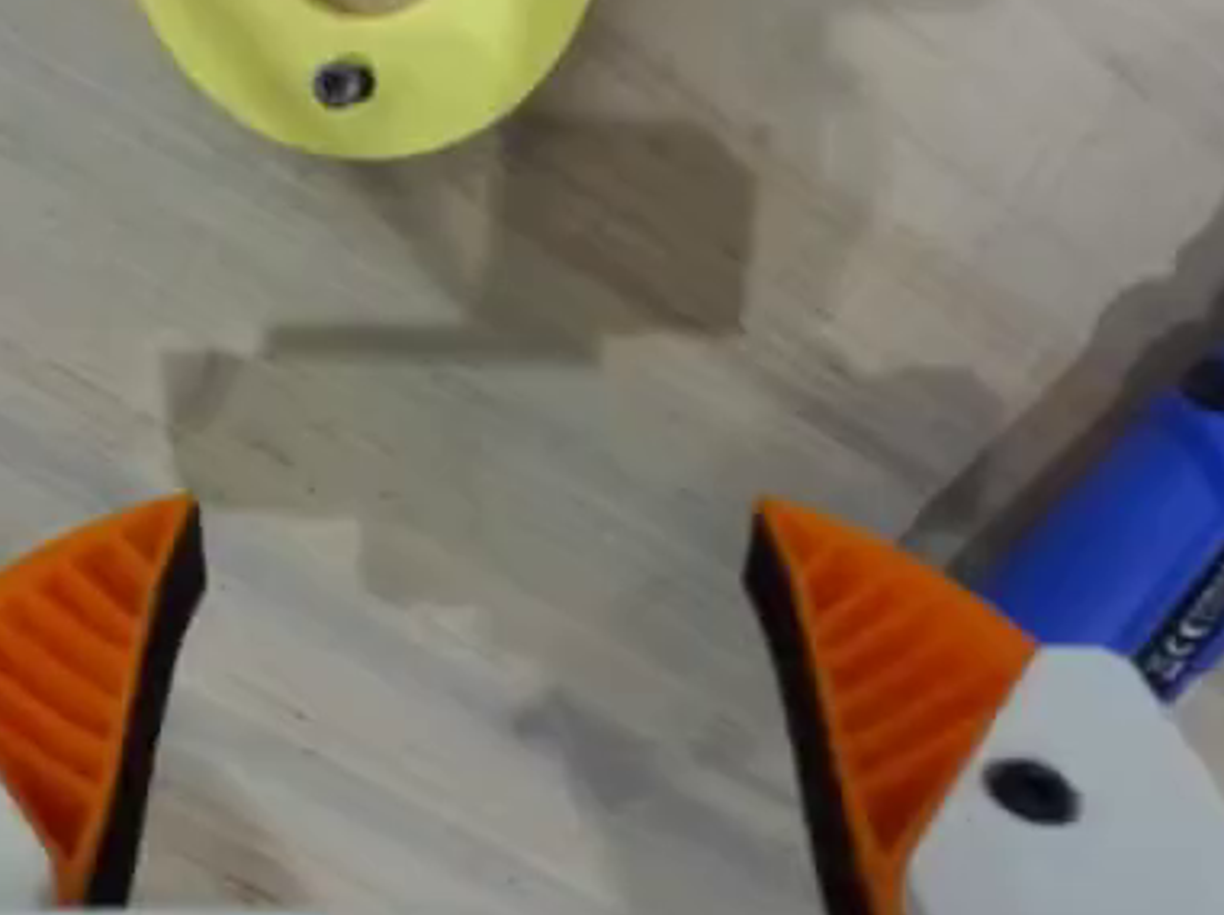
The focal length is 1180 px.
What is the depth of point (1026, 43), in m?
0.229
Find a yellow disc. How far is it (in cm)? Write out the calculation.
Location: (348, 85)
Edge pixels: (155, 28), (576, 28)
Apparent span = 576 − 155 = 421 px
Physical span ≈ 7.8 cm
Distance = focal length × physical span ÷ apparent span = 1180 × 7.8 ÷ 421 = 21.9 cm
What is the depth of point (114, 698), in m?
0.166
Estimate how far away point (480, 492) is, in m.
0.276
